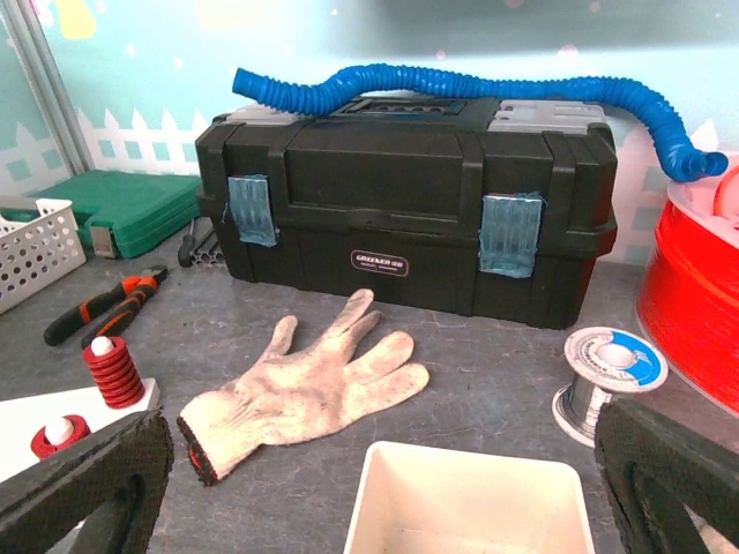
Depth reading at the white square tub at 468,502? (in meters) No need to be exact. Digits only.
0.26
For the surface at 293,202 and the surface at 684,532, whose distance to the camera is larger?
surface at 293,202
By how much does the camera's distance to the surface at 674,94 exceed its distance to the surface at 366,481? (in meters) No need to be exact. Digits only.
0.24
